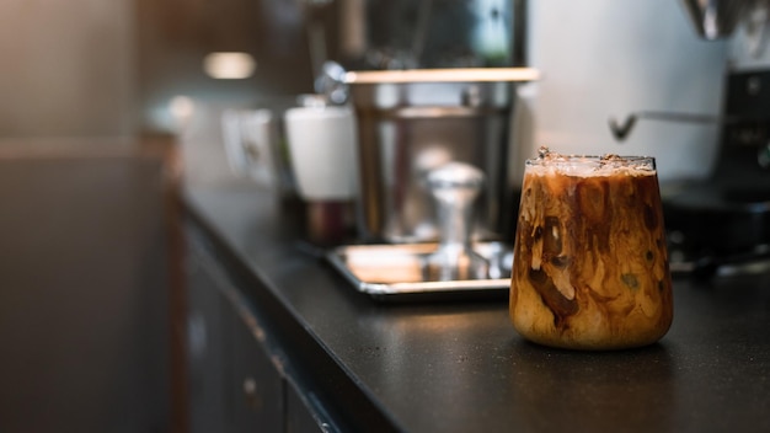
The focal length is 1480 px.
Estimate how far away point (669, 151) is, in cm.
122.1
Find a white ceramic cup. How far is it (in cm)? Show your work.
Location: (322, 151)
Edge pixels: (313, 107), (333, 199)
Size in the image = sqrt((333 - 313)^2 + (199 - 107)^2) = 94 px
Physical size: about 8.1 cm
Depth = focal length * physical size / size in the image = 1480 * 8.1 / 94 = 127.5 cm
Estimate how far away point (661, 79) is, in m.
1.212
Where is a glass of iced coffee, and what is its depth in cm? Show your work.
Location: (589, 255)
Edge pixels: (587, 156), (594, 348)
Size in the image = sqrt((594 - 587)^2 + (348 - 156)^2) = 192 px
Physical size: about 10.5 cm
Depth = focal length * physical size / size in the image = 1480 * 10.5 / 192 = 80.9 cm
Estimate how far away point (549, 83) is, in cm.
117.5
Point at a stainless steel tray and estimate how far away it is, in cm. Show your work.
Location: (410, 267)
Edge pixels: (326, 257), (508, 277)
Size in the image = sqrt((508 - 326)^2 + (277 - 257)^2) = 183 px
Physical size: about 12.5 cm
Depth = focal length * physical size / size in the image = 1480 * 12.5 / 183 = 101.1 cm
